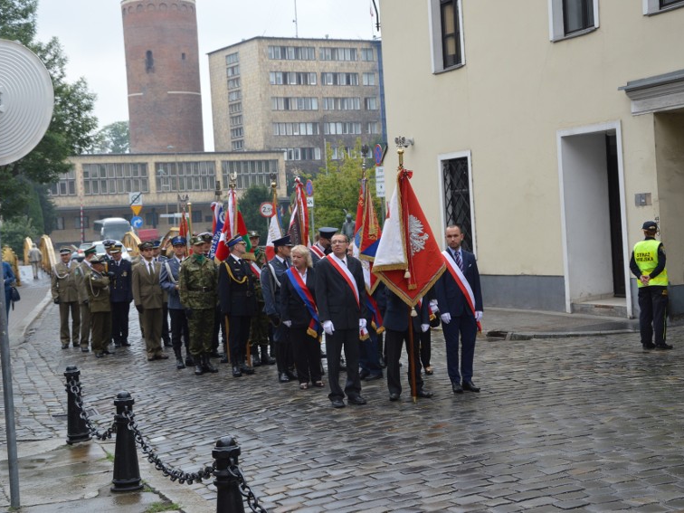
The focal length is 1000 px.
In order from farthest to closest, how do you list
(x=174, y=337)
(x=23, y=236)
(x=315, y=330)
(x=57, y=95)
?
(x=23, y=236), (x=57, y=95), (x=174, y=337), (x=315, y=330)

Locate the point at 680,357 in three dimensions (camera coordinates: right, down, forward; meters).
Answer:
(4.28, 1.28, 12.62)

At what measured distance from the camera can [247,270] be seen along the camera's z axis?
14050 millimetres

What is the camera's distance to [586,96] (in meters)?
18.0

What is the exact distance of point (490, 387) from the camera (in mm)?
11112

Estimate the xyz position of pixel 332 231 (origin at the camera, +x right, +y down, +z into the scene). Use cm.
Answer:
(-12, -33, 1314)

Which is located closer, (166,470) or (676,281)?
(166,470)

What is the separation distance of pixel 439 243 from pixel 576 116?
538 cm

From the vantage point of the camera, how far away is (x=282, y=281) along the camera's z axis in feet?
40.8

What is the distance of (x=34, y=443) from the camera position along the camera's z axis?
32.3 ft

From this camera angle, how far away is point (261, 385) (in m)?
12.8

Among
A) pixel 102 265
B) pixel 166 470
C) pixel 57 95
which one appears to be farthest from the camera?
pixel 57 95

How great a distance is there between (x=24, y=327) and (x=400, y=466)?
1920 cm

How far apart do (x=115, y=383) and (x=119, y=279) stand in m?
4.85

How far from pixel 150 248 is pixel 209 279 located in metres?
3.01

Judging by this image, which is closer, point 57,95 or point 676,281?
point 676,281

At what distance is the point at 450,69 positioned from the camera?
2181 cm

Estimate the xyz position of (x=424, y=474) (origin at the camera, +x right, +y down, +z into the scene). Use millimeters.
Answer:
(604, 1590, 7300)

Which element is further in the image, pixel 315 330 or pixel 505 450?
pixel 315 330

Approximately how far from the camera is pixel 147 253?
17.3 m

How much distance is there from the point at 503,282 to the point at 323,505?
14441mm

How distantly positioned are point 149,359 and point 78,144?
2441cm

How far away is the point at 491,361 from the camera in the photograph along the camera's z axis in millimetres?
13507
